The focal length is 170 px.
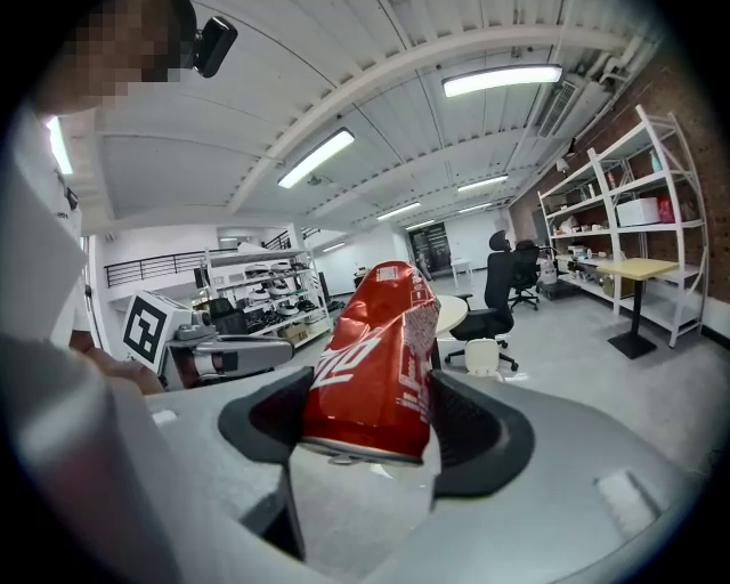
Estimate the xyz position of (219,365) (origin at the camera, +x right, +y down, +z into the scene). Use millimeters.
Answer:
(-152, 77, 131)

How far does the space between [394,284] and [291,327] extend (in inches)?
113.98

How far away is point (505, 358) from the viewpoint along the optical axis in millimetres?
1150

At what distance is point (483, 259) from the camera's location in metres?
4.834

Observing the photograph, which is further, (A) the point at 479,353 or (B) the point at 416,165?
(B) the point at 416,165

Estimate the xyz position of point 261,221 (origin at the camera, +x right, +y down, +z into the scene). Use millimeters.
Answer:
(-2047, -1248, 2775)

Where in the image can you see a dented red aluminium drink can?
(376, 355)

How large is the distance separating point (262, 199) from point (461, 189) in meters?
3.943

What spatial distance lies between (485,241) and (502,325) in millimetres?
4719

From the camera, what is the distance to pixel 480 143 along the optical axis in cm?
191.2

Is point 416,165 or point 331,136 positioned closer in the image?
point 331,136

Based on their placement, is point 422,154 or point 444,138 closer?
point 444,138

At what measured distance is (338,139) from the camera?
1316 millimetres

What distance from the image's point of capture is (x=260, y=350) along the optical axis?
0.509 feet

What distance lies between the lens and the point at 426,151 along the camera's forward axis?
224.1cm

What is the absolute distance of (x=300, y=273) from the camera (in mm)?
2943

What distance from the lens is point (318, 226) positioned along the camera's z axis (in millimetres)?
4010

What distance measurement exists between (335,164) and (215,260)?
2.162 meters
